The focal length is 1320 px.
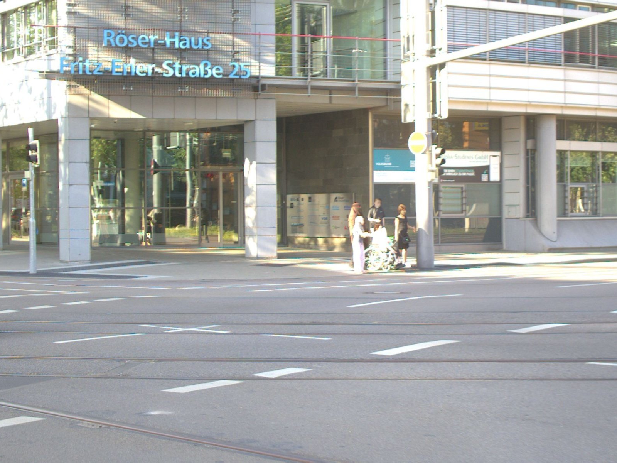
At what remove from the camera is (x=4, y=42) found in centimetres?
4031

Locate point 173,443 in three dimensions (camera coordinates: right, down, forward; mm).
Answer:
(-846, 1317, 8277)

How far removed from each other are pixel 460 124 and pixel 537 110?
2526mm

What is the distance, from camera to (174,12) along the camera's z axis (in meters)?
36.1

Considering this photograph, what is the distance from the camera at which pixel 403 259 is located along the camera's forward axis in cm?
3383

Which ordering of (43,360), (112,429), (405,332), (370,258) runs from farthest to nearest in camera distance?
1. (370,258)
2. (405,332)
3. (43,360)
4. (112,429)

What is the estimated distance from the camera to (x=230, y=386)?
10.6 meters

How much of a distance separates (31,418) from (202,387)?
5.85 ft

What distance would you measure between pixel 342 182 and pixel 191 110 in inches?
272

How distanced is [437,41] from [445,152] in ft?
9.60

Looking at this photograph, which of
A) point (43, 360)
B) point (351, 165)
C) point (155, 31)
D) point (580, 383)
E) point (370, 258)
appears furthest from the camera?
point (351, 165)

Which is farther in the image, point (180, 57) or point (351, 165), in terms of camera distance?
point (351, 165)

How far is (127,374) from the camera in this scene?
1135cm

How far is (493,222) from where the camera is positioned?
4183 centimetres

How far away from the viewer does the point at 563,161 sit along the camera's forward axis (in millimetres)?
41170

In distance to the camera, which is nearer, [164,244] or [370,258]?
[370,258]

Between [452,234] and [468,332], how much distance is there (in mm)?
26189

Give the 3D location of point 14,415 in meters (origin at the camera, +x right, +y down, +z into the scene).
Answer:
(-2.07, 1.28, 9.25)

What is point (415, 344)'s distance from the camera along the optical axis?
13.9 metres

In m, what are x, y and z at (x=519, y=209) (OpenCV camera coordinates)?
(6.69, -0.69, 41.99)

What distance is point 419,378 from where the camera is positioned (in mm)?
11139

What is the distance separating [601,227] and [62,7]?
18.3 metres
